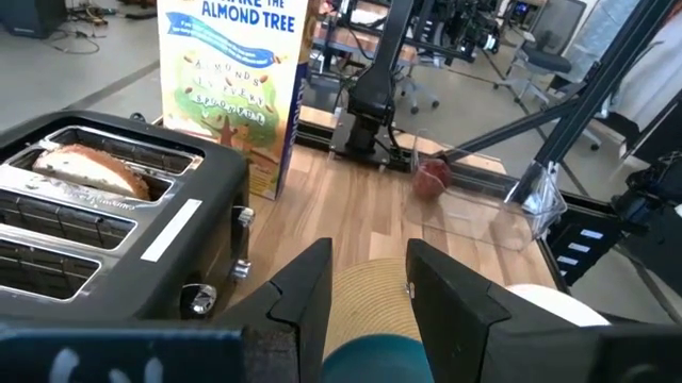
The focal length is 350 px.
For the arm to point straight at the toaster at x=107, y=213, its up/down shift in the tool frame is 0.06 meters down.
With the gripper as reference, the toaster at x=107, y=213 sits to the left.
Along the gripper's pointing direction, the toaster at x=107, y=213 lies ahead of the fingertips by 0.16 meters.
